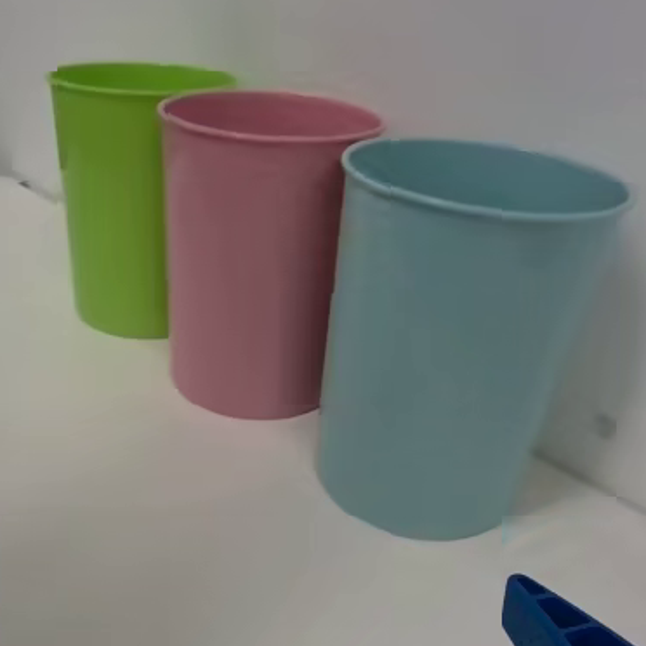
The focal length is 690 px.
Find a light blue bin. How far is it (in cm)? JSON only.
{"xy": [459, 370], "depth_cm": 37.9}
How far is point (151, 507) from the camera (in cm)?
46.2
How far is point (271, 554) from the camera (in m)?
0.433
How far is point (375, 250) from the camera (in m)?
0.373
